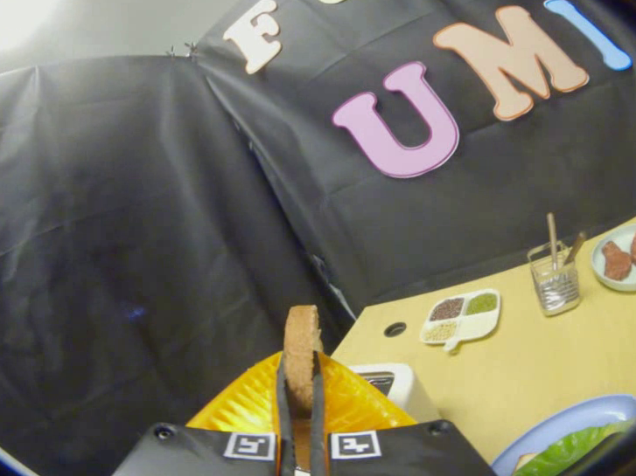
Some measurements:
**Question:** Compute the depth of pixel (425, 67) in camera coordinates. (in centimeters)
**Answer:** 57.4

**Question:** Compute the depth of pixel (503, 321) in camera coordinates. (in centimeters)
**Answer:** 41.8

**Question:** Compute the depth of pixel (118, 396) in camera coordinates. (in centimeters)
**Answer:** 39.4

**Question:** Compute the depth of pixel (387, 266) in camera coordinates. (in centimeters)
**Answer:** 86.1

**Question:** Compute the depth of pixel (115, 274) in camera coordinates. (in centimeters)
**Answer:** 52.0

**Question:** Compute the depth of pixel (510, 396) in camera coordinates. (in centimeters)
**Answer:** 25.7

